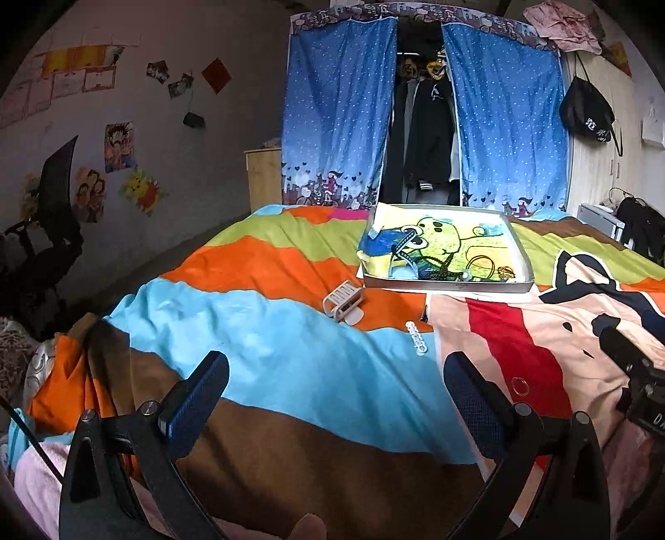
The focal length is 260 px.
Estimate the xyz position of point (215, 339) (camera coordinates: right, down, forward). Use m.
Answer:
(-0.160, 0.081, 0.313)

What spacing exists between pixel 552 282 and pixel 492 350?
0.318 m

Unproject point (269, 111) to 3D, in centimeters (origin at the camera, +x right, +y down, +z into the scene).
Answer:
(-77.9, -203.1, 251.8)

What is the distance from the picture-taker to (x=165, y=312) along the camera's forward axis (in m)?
0.358

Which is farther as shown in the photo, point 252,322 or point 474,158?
point 474,158

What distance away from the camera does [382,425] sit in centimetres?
22.8

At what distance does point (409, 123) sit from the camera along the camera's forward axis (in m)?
1.082

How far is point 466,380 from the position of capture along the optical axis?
8.2cm

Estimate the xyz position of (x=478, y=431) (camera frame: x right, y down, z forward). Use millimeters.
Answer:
(50, 53, 67)

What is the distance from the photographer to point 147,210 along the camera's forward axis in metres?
1.559

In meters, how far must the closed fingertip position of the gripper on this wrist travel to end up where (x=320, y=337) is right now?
0.203

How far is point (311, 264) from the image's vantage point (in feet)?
1.778

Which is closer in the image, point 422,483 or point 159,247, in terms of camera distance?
point 422,483

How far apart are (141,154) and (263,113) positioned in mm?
1624

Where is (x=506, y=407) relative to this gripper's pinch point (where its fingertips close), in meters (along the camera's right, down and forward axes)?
(0.056, 0.007, -0.069)

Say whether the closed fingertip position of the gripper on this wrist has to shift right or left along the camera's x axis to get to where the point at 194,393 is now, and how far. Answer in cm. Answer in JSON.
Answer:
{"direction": "left", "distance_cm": 4.8}

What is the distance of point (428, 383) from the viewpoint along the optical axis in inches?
10.95

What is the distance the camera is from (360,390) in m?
0.264

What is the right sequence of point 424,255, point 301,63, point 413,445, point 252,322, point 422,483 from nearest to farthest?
point 422,483, point 413,445, point 252,322, point 424,255, point 301,63

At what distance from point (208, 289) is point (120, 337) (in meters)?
0.199

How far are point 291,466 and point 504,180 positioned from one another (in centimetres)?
141.5

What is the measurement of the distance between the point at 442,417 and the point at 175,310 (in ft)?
1.372

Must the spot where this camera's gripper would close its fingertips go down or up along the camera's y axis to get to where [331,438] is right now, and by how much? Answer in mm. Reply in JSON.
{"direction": "down", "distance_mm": 114}

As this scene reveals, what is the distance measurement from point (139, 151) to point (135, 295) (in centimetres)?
174.7

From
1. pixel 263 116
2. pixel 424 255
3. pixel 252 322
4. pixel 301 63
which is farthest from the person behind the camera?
pixel 263 116

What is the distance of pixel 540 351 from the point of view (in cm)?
28.5
